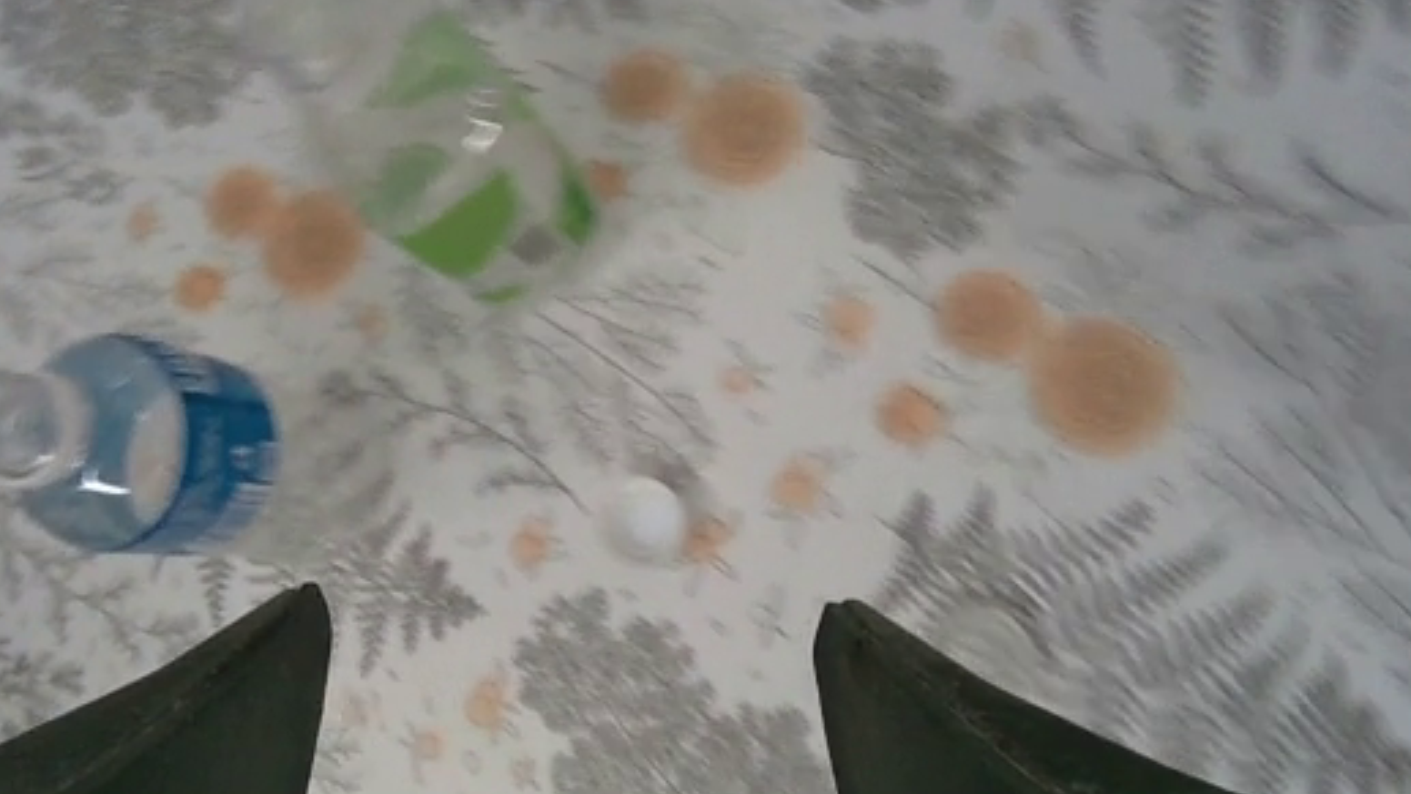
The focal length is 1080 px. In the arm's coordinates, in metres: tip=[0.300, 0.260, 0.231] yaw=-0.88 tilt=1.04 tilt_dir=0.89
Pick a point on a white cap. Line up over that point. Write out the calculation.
White cap: at (648, 514)
Going straight down, the gripper lands at: (791, 627)
Error right in the image ~ -0.048 m
Error up in the image ~ 0.040 m
Image right, in the arm's axes = (cos(yaw), sin(yaw)) = (cos(-0.88), sin(-0.88)) = (0.637, -0.771)
Image up, in the arm's axes = (-sin(yaw), cos(yaw)) = (0.771, 0.637)
Move = error right * image right + error up * image up = -0.048 * (0.637, -0.771) + 0.040 * (0.771, 0.637) = (0.000, 0.062) m
Goal = tip + move = (0.300, 0.260) + (0.000, 0.062) = (0.300, 0.322) m
Length of the move = sqrt(0.000**2 + 0.062**2) = 0.062 m
Lined up to begin with (within 0.02 m)? 0.062 >= 0.02, so no
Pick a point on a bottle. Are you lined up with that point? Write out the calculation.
Bottle: at (137, 446)
Going straight down, the gripper lands at: (791, 627)
Error right in the image ~ -0.157 m
Error up in the image ~ 0.048 m
Image right, in the arm's axes = (cos(yaw), sin(yaw)) = (cos(-0.88), sin(-0.88)) = (0.637, -0.771)
Image up, in the arm's axes = (-sin(yaw), cos(yaw)) = (0.771, 0.637)
Move = error right * image right + error up * image up = -0.157 * (0.637, -0.771) + 0.048 * (0.771, 0.637) = (-0.063, 0.152) m
Goal = tip + move = (0.300, 0.260) + (-0.063, 0.152) = (0.237, 0.412) m
Length of the move = sqrt((-0.063)**2 + 0.152**2) = 0.165 m
Lined up (within 0.02 m)? 0.165 >= 0.02, so no
